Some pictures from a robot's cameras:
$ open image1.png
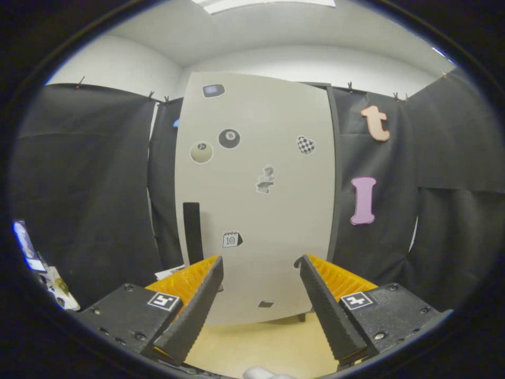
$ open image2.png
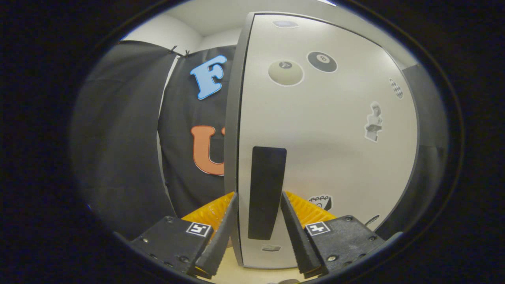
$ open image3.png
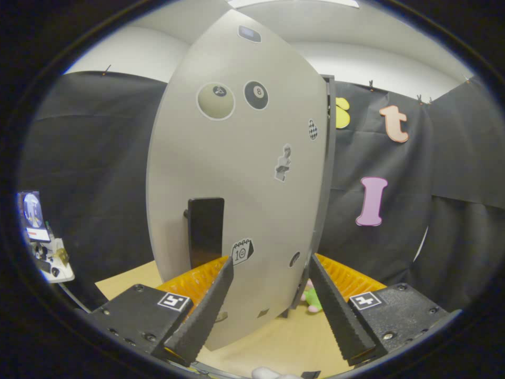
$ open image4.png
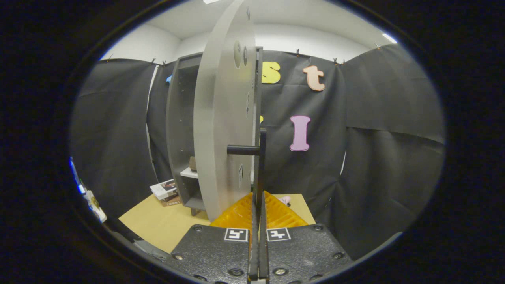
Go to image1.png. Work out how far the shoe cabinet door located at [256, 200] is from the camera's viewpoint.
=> 35.0 cm
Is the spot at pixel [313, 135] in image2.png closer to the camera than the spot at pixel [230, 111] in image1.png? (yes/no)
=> yes
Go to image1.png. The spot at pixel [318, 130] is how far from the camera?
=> 38.3 cm
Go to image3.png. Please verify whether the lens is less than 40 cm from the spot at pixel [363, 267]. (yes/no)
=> no
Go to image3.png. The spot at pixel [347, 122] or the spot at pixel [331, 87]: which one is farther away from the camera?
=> the spot at pixel [347, 122]
